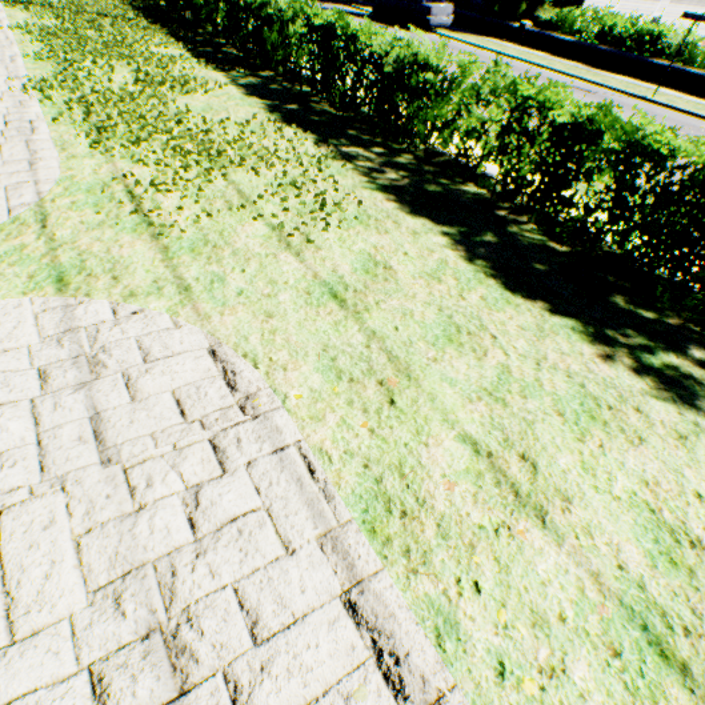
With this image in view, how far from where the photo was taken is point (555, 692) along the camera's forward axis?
2571 millimetres

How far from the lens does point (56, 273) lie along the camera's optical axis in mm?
4557

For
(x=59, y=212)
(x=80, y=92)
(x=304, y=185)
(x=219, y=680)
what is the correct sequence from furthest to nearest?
(x=80, y=92)
(x=304, y=185)
(x=59, y=212)
(x=219, y=680)

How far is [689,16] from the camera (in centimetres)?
1472

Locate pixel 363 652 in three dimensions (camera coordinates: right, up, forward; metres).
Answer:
(0.05, -1.77, 2.53)

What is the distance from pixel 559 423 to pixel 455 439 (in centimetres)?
108

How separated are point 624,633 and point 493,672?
3.15ft

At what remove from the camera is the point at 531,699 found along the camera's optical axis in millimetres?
2526

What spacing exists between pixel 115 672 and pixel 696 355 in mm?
6277

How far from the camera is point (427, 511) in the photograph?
10.7 feet

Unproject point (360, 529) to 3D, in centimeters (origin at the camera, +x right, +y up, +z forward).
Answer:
(5, -126, 306)

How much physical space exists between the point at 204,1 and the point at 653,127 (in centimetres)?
1659

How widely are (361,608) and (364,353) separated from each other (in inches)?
91.5

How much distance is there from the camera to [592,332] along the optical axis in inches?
206

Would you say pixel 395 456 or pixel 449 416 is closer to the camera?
pixel 395 456

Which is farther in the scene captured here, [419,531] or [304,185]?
[304,185]

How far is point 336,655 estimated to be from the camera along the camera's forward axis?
98.4 inches

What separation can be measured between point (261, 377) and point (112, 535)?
5.61 ft

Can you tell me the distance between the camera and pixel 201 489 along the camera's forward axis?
3072 mm

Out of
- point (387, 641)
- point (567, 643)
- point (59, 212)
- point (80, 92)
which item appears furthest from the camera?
point (80, 92)

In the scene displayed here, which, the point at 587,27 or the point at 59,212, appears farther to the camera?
the point at 587,27

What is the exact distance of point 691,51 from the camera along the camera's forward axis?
17.9 meters

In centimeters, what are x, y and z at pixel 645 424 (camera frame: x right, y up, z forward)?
(278, -69, 427)
